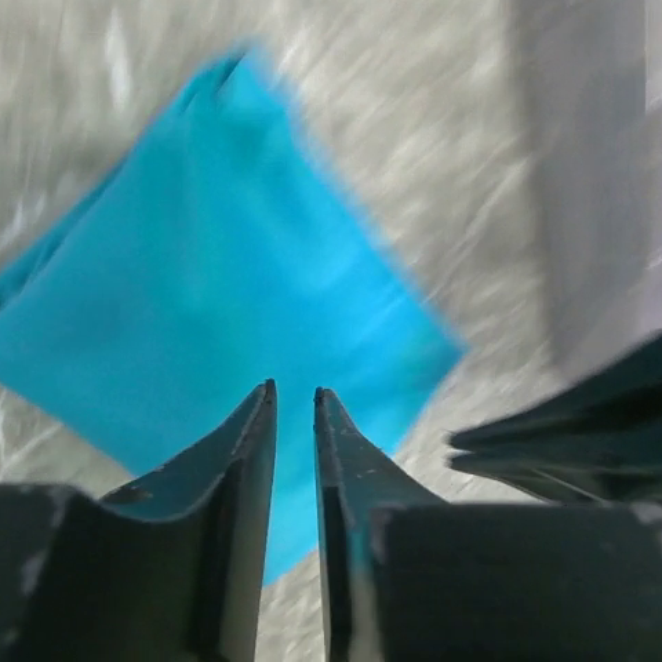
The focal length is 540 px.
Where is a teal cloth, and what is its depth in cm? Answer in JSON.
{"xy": [215, 269], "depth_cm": 24.6}
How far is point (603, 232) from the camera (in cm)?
56.3
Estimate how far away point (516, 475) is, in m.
0.268
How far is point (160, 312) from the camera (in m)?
0.230
